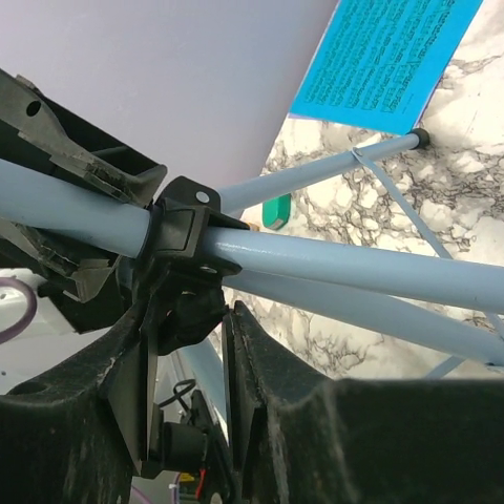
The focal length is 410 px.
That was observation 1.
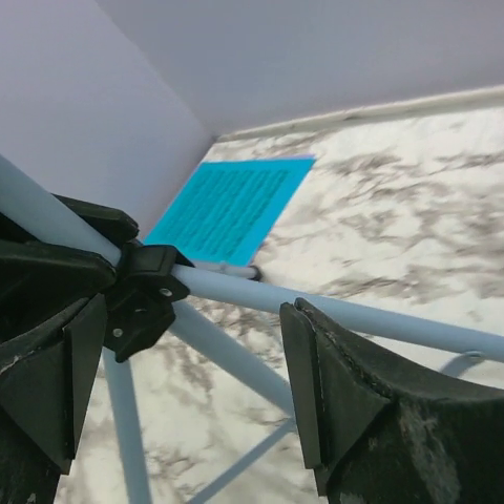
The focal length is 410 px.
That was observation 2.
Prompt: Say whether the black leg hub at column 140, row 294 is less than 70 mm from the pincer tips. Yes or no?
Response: yes

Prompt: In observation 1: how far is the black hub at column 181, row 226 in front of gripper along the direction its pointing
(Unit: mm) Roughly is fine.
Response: 20 mm

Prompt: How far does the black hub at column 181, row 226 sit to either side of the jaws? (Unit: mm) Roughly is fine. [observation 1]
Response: left: 4 mm

